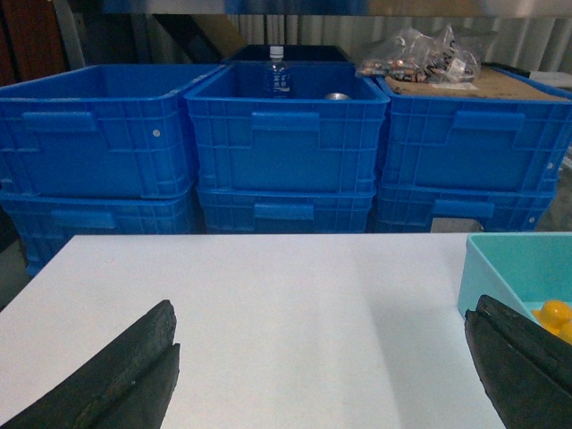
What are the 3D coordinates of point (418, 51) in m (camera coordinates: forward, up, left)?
(0.747, 0.360, -0.258)

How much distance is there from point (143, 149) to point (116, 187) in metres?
0.085

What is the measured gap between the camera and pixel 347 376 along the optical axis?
1.199ft

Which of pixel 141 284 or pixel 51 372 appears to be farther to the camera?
pixel 141 284

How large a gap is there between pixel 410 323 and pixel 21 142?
2.008ft

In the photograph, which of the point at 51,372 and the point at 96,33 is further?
the point at 96,33

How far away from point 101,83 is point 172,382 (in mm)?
929

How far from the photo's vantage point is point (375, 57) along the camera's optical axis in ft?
2.532

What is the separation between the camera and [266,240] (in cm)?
58.2

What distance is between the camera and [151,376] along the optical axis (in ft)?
0.285

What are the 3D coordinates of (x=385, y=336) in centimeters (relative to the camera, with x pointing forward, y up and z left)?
(41.1, -12.9, -10.4)

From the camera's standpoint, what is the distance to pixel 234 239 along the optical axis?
1.926 ft

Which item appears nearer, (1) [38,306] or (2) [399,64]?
(1) [38,306]

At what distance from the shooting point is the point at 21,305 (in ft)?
1.497

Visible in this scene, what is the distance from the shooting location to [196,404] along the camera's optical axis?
1.112 ft

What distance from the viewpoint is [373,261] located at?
538mm

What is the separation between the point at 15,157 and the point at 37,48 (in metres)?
0.418

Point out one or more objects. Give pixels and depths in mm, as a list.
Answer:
- white counter (268,305): 458 mm
